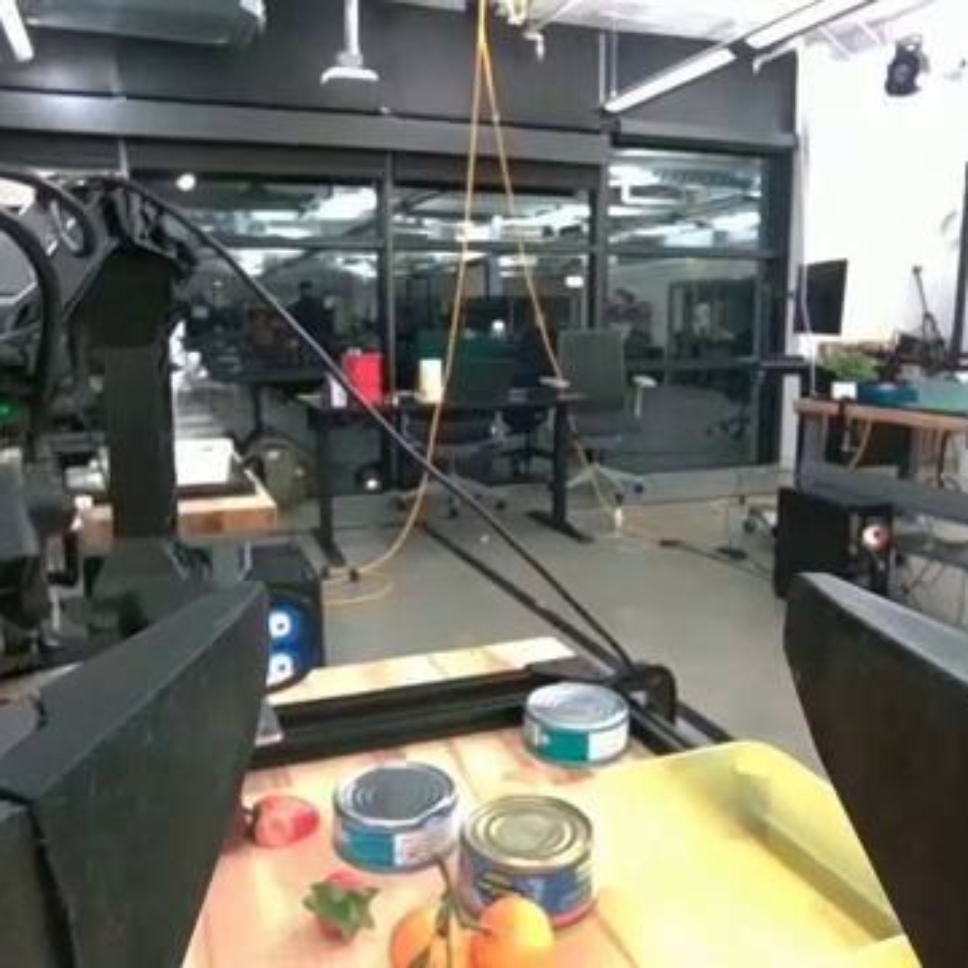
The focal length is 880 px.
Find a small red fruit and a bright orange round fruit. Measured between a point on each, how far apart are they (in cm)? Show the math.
Small red fruit: pixel (342, 896), depth ≈ 48.4 cm
Bright orange round fruit: pixel (520, 929), depth ≈ 44.3 cm
Offset in the image plane ≈ 9.6 cm
Depth offset = 48.4 - 44.3 = 4.1 cm
Straight-line distance = sqrt(offset in the image plane^2 + depth offset^2) = sqrt(9.6^2 + 4.1^2) = 10.4 cm
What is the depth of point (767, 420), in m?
5.821
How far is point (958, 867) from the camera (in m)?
0.077
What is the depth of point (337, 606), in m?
3.810
